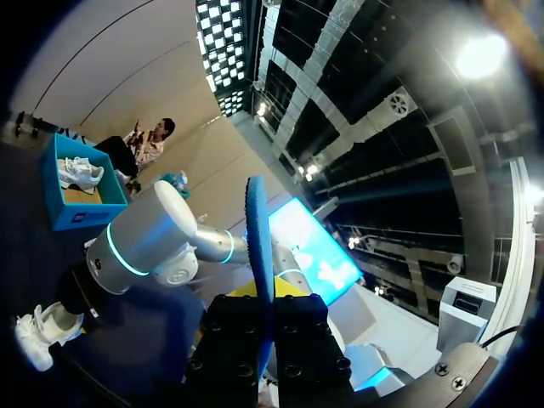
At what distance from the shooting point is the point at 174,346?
0.469 m

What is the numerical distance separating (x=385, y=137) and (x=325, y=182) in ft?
10.442

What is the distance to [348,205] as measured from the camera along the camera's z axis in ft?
20.009

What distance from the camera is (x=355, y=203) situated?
18.782ft

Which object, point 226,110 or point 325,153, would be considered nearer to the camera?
point 325,153

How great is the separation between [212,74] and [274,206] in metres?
5.113

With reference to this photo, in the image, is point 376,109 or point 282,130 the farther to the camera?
point 282,130

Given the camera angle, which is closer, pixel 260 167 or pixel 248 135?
pixel 260 167

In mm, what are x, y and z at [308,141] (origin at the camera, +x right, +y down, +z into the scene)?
(1301, -2303, 5823)

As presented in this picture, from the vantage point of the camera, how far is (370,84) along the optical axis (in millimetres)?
2725

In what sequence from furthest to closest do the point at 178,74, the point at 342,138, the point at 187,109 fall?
1. the point at 342,138
2. the point at 187,109
3. the point at 178,74

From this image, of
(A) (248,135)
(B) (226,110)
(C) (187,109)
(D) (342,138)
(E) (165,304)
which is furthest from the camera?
(A) (248,135)

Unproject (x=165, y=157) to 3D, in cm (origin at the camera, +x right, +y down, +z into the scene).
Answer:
(-160.9, -77.6, 234.5)

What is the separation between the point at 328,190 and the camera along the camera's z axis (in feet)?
21.735

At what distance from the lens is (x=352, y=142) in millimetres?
4317

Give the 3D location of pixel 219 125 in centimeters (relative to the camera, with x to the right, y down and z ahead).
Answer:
(-78.9, -129.2, 251.8)

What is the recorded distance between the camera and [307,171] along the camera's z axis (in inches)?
273.08

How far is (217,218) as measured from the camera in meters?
2.222

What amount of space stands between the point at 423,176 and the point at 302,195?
16.478 ft

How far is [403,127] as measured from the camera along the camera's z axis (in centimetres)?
280.1

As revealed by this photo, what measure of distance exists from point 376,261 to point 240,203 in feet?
21.441

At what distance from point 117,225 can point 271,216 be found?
5.404 feet

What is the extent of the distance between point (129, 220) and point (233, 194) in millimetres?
2161
